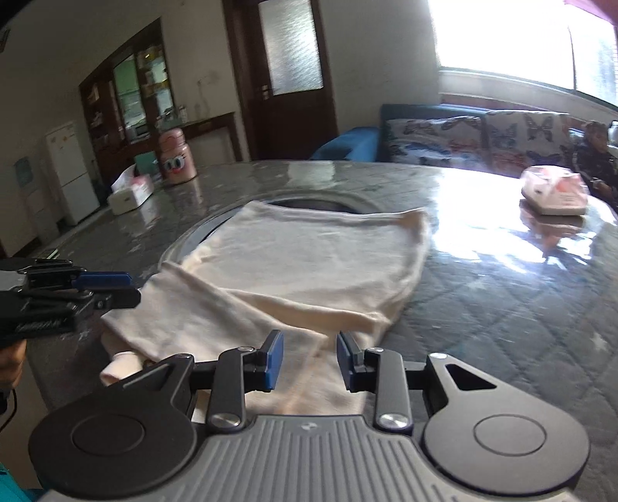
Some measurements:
Prompt: Which one is less deep in the scene, the cream garment @ (294, 278) or the pink bottle @ (176, 158)?
1. the pink bottle 2. the cream garment
Response: 2

Prompt: Is the distance from the camera to the white box @ (129, 193) smaller than the distance from the camera to the grey quilted table @ (502, 309)?
1. Yes 2. No
Response: 2

Prompt: Of the two, pixel (494, 304) and pixel (221, 180), which is closest to the camera?
1. pixel (494, 304) 2. pixel (221, 180)
Response: 1

Prompt: At what distance from the camera does pixel (531, 204) appear?
1. 35.2 centimetres 2. 68.6 centimetres 3. 133.6 centimetres
Response: 1

Prompt: distance from camera to pixel (390, 295)?
1. 36.6 centimetres 2. 23.0 centimetres
Response: 2

